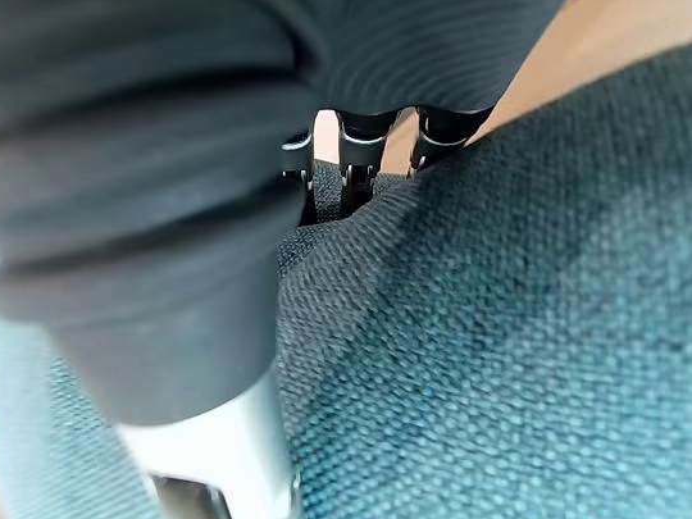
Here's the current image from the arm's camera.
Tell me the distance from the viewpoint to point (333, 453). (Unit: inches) Approx. 3.3 inches
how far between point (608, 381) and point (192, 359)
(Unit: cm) Approx. 7.9 centimeters
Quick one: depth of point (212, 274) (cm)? Approx. 5.4 centimeters
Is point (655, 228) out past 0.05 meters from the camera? Yep
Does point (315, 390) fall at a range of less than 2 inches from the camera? Nope
